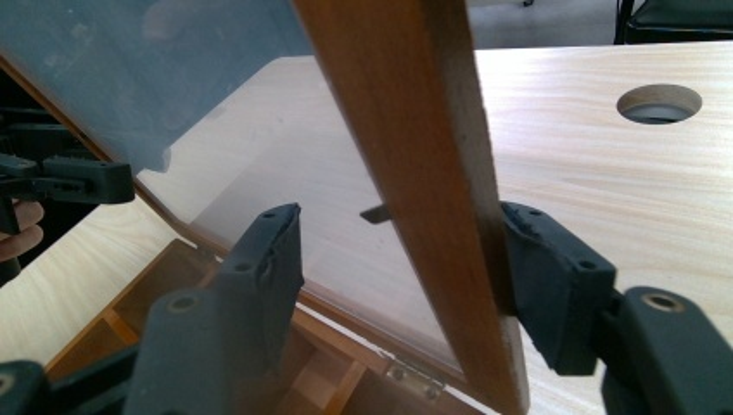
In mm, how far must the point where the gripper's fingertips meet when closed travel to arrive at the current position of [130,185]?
175

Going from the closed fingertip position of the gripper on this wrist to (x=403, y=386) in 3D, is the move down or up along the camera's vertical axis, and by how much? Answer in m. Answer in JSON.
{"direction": "down", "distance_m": 0.067}

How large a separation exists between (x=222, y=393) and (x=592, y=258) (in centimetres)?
6.5

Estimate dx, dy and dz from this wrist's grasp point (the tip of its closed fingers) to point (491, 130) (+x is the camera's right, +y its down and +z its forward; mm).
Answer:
(99, -72, 209)

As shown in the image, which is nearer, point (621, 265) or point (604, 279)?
point (604, 279)

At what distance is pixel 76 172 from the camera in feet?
0.645

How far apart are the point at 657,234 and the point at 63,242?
594 millimetres

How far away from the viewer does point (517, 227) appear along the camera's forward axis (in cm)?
8.6

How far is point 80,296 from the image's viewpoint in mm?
369

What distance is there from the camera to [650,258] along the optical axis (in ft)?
0.667

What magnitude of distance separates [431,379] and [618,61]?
324 mm

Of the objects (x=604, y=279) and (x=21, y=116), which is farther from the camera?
(x=21, y=116)

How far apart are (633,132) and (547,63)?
128 mm

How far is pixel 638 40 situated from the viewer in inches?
29.46

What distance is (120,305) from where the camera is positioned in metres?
0.261

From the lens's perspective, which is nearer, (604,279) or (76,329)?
(604,279)

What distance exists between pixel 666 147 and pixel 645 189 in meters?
0.041

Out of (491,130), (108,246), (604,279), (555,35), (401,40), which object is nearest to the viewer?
(401,40)

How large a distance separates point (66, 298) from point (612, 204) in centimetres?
48.6

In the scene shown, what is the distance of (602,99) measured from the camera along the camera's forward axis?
0.981ft

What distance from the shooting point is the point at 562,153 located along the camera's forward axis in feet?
0.905

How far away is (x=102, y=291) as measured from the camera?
362 millimetres

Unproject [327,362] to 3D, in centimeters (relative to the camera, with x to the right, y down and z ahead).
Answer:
(-2.3, 9.5, 23.0)

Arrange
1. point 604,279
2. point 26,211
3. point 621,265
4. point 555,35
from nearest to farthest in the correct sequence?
1. point 604,279
2. point 621,265
3. point 26,211
4. point 555,35

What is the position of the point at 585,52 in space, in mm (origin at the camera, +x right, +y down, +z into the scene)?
(205, -144, 349)

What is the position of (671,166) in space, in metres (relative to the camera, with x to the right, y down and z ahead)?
(0.194, -0.025, 0.236)

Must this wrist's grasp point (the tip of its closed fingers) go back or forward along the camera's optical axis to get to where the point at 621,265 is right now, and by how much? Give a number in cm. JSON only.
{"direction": "forward", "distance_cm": 9.4}
